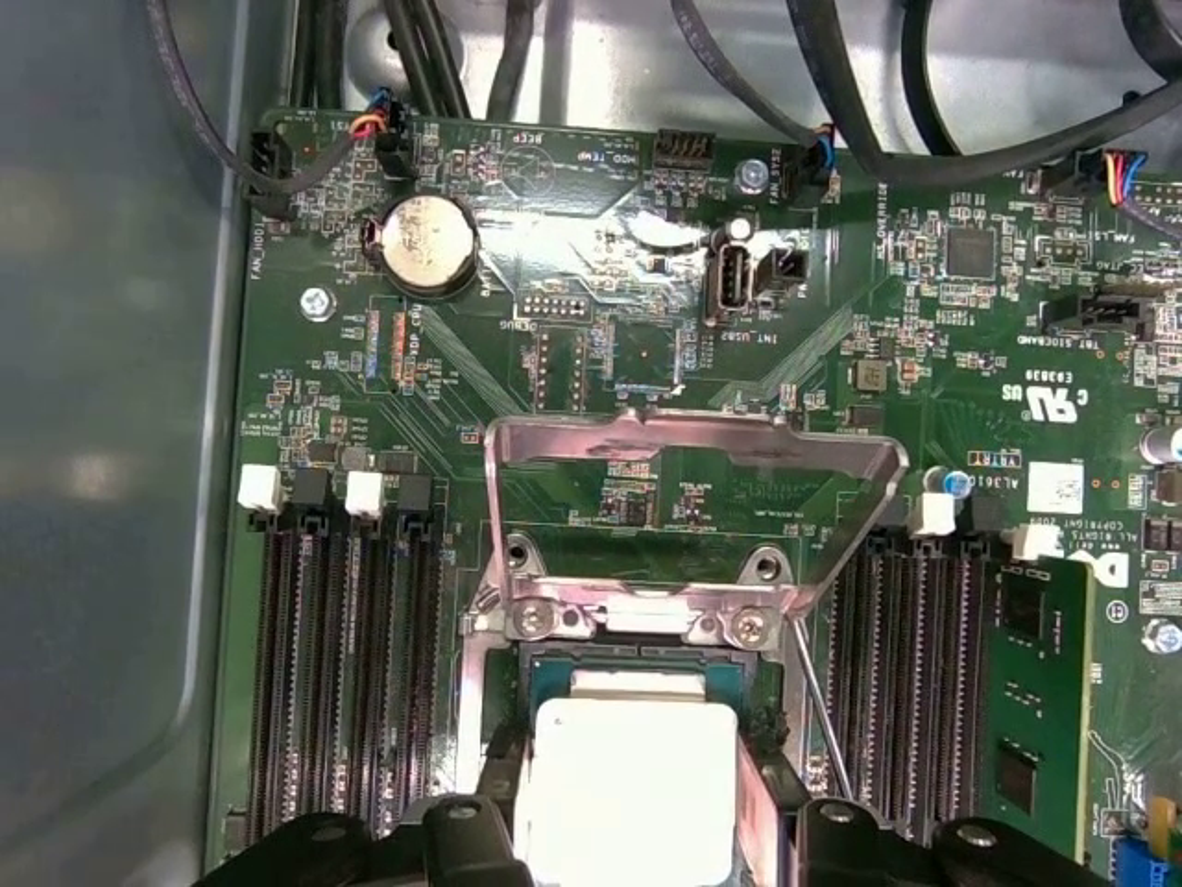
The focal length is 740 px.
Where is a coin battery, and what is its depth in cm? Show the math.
Pixel: (418, 244)
Edge pixels: (397, 199), (453, 295)
Apparent size = sqrt((453 - 397)^2 + (295 - 199)^2) = 111 px
True size: about 2.3 cm
Depth = focal length * true size / apparent size = 740 * 2.3 / 111 = 15.3 cm
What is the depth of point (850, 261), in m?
0.167
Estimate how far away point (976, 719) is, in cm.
15.9
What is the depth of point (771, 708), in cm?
16.0
